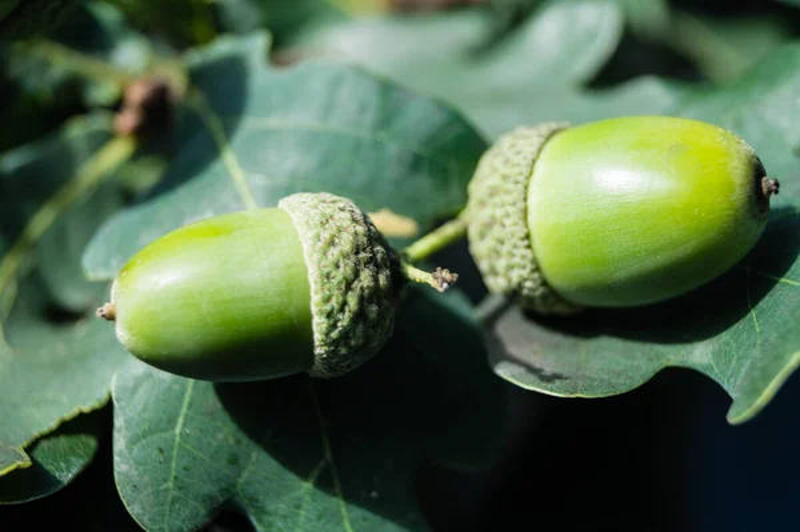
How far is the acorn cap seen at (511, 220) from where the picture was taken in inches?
4.9 in
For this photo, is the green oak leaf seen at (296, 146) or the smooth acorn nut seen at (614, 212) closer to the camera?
the smooth acorn nut
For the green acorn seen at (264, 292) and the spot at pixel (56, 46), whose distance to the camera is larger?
the spot at pixel (56, 46)
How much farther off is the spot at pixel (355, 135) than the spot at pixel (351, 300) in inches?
0.9 in
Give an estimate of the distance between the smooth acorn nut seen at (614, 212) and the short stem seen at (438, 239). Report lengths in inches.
0.9 in
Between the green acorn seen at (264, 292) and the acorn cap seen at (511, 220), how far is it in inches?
1.1 in
